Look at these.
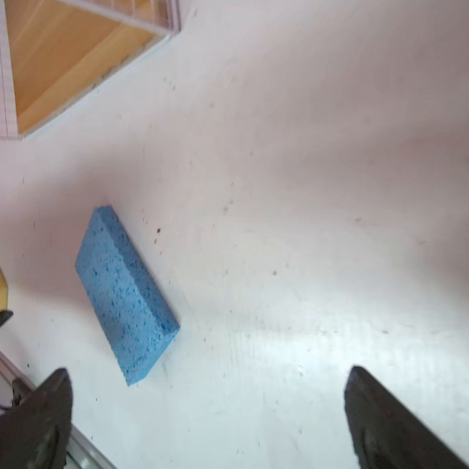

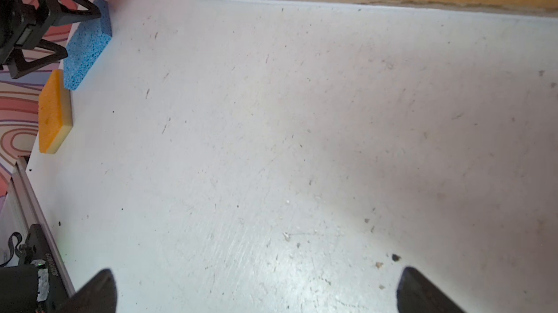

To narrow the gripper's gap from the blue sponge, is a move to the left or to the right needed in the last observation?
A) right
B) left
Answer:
B) left
